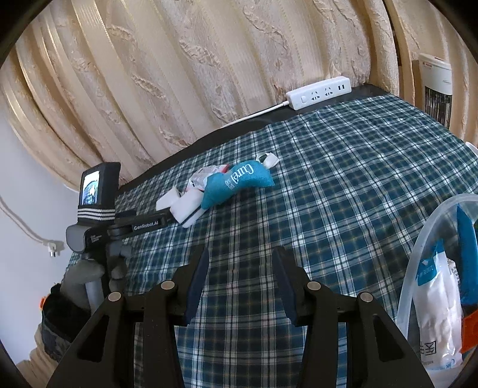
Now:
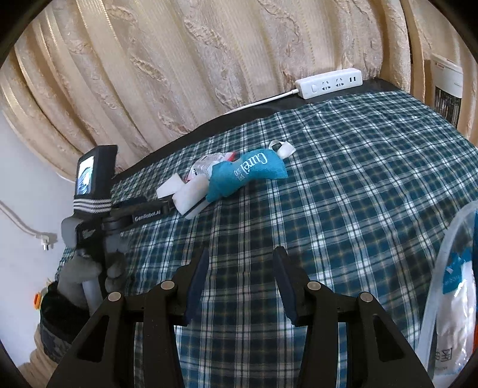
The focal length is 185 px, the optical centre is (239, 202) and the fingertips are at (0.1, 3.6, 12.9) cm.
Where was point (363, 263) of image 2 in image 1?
[340, 259]
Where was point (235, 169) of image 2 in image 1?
[226, 179]
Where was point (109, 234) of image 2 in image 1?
[112, 240]
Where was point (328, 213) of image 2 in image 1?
[308, 216]
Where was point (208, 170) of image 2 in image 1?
[204, 181]
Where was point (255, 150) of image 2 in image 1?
[244, 162]
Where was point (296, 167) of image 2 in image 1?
[282, 175]
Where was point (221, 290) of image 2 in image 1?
[213, 286]
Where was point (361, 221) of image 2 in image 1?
[339, 222]
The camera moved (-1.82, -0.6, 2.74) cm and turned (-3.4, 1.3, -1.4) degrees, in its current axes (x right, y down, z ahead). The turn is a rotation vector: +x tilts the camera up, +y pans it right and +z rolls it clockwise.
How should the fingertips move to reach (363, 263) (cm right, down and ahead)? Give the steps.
In image 1: (340, 259)
Lens distortion: too large to triangulate
Estimated depth: about 13.2 cm
Right of the camera: about 11.2 cm
Down from the camera: about 5.5 cm
From the fingertips = (right, down, depth) - fingertips = (11.2, 5.5, 13.2) - (0.1, 3.6, 12.9) = (11.1, 1.9, 0.3) cm
Between the fingers? no
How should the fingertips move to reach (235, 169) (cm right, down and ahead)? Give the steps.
In image 1: (226, 179)
Lens distortion: small
Corrected for the turn = (226, 179) rotated by (3.4, -1.3, 1.4) degrees = (222, 167)
Disparity in x = 222 - 235 = -13 px
Pixels from centre = 222 - 239 = -17 px
Depth = (focal length * move right - pixels from centre * move ahead) / disparity = (185 * (-1.82) - (-17) * 2.74) / (-13) = (-336.7 - (-46.58)) / (-13) = -290.12 / (-13) = 22.3 cm
Right of the camera = (x - centre x) * depth / focal length = (235 - 239) * 22.3 / 185 = -0.5 cm
Down from the camera = (y - centre y) * depth / focal length = (169 - 202) * 22.3 / 185 = -4.0 cm
From the fingertips = (right, down, depth) - fingertips = (-0.5, -4.0, 22.3) - (0.1, 3.6, 12.9) = (-0.6, -7.6, 9.4) cm
Between the fingers? no
